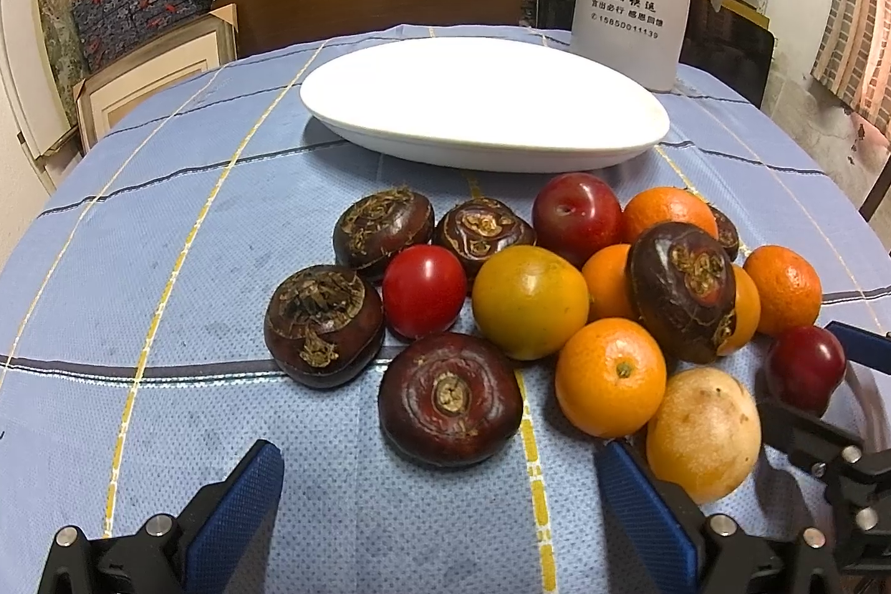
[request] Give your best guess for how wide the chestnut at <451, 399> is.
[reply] 3.9 cm
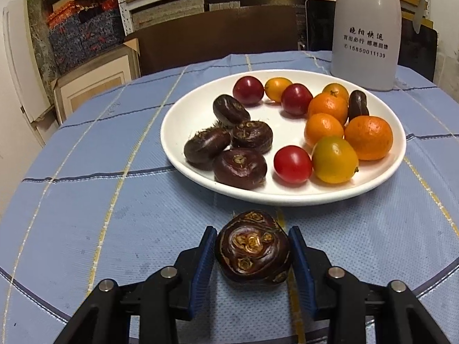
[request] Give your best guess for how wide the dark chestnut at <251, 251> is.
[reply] 3.8 cm
